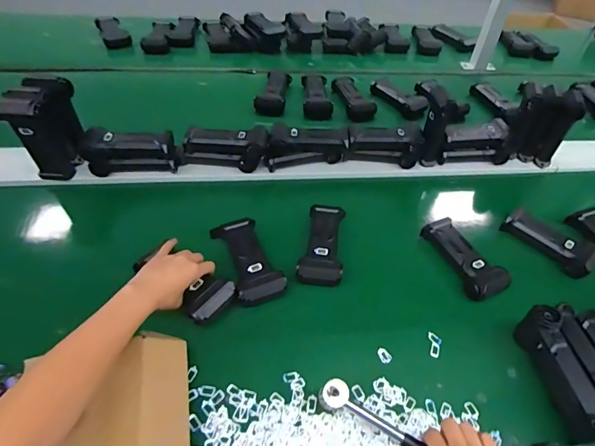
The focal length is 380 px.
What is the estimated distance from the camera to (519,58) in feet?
3.912

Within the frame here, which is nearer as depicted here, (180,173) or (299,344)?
(299,344)

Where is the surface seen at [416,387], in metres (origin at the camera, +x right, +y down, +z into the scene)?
(0.156, 0.216, 0.486)

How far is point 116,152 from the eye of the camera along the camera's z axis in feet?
2.404

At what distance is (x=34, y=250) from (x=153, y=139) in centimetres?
53.6

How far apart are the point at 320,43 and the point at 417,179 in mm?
606

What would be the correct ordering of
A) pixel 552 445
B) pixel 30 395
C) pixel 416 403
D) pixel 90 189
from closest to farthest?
1. pixel 30 395
2. pixel 552 445
3. pixel 416 403
4. pixel 90 189

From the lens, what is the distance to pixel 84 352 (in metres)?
0.386

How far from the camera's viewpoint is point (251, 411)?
1.536 ft

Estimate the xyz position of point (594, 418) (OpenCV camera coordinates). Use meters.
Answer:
(0.332, 0.219, 0.400)

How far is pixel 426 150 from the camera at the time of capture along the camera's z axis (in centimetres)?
77.5

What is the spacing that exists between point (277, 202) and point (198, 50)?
0.635 metres

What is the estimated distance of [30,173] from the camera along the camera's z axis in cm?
81.9

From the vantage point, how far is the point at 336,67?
115.1 centimetres

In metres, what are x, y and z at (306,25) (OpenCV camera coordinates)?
(0.028, -0.588, 1.130)

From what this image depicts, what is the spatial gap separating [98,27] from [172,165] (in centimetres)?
72.6

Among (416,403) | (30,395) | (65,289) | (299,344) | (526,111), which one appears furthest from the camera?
(65,289)

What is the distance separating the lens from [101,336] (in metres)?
0.412

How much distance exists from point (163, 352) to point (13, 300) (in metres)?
0.746

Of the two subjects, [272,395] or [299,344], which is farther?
[299,344]

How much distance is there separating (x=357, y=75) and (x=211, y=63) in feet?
1.501

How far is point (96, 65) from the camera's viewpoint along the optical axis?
1.187m

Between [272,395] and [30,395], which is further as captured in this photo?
[272,395]
